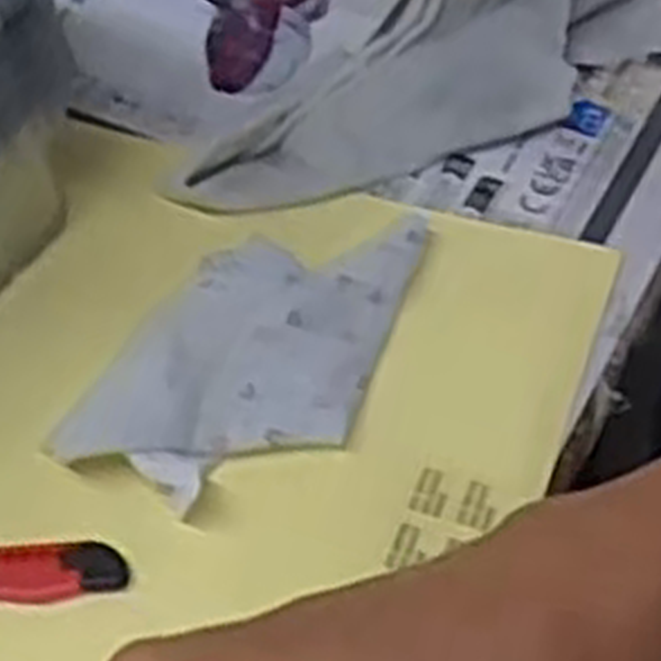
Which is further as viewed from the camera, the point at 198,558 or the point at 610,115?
the point at 610,115

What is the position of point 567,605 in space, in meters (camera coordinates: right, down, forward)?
(0.045, 0.051, 0.275)

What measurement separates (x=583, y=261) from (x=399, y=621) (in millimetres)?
236

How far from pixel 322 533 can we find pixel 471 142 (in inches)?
6.22

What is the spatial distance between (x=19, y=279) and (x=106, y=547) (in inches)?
4.41

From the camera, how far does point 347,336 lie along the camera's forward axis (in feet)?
1.511

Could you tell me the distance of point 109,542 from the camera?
435 mm

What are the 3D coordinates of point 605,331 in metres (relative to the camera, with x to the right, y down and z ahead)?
(0.090, 0.000, 0.467)

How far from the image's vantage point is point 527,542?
0.290 meters

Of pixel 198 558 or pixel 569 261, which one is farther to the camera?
pixel 569 261

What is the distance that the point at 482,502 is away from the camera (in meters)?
0.432

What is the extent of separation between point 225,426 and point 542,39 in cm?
19.9

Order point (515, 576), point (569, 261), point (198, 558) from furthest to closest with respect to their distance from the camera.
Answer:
point (569, 261) → point (198, 558) → point (515, 576)

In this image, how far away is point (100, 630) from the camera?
420 millimetres

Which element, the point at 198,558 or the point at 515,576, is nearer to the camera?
the point at 515,576

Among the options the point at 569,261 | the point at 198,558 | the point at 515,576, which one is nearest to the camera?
the point at 515,576

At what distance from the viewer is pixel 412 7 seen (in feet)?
1.698

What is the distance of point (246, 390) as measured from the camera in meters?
0.447

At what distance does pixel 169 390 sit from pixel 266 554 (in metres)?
0.057

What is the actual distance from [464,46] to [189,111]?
10.8 cm

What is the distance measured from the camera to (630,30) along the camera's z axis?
1.769 ft

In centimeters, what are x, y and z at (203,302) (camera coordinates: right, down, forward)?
(-4.0, -0.9, 45.5)

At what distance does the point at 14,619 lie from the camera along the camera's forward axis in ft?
1.387
